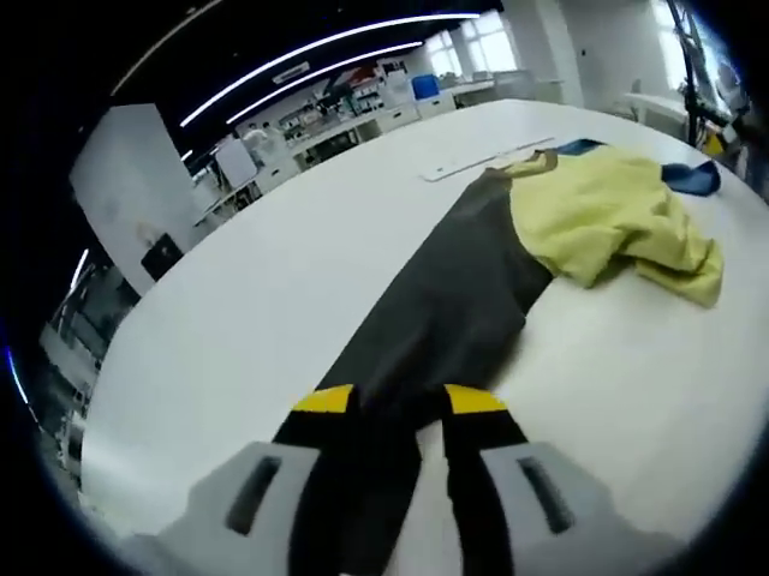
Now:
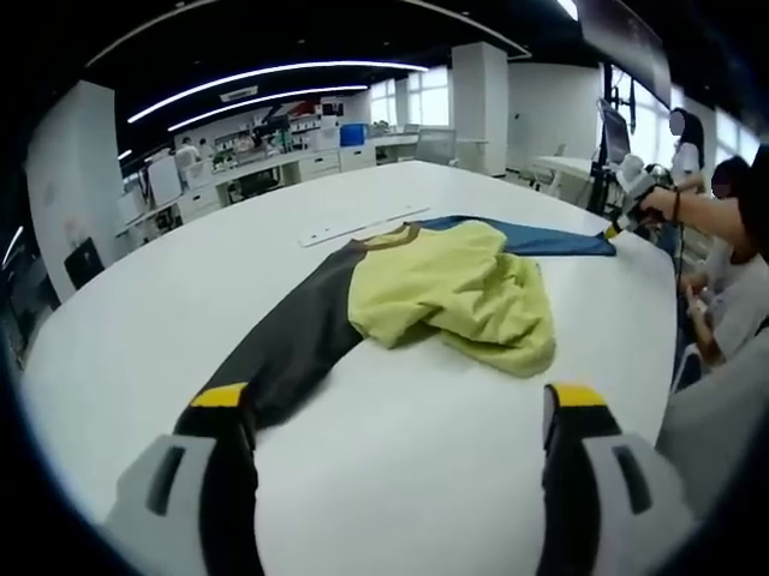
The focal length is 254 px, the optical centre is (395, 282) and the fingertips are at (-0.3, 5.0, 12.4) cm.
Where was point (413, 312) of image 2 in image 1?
[612, 238]
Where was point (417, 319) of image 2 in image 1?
[616, 246]
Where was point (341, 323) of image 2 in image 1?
[523, 258]
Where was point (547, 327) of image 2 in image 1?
[718, 248]
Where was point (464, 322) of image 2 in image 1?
[670, 245]
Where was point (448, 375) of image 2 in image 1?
[661, 311]
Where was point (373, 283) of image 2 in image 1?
[537, 212]
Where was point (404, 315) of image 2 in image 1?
[603, 241]
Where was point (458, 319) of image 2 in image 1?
[663, 243]
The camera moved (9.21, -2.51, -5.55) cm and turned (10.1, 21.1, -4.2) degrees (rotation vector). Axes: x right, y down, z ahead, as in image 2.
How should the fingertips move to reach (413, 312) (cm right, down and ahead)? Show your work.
In image 1: (612, 238)
Lens distortion: too large to triangulate
Estimated depth ~ 25.6 cm
Right of the camera = (x - centre x) * depth / focal length = (413 - 395) * 25.6 / 254 = 1.8 cm
Down from the camera = (y - centre y) * depth / focal length = (312 - 282) * 25.6 / 254 = 3.0 cm
From the fingertips = (right, down, depth) - fingertips = (1.8, 3.0, 25.6) - (-0.3, 5.0, 12.4) = (2.1, -2.0, 13.2) cm
Would closing now pinch that exact spot? no
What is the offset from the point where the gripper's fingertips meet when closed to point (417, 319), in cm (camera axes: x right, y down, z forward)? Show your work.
In image 1: (616, 246)
Lens distortion: too large to triangulate
Estimated depth ~ 25.8 cm
Right of the camera ~ 2.3 cm
Down from the camera ~ 3.9 cm
From the fingertips = (right, down, depth) - fingertips = (2.3, 3.9, 25.8) - (-0.3, 5.0, 12.4) = (2.6, -1.1, 13.4) cm
Would closing now pinch that exact spot? no
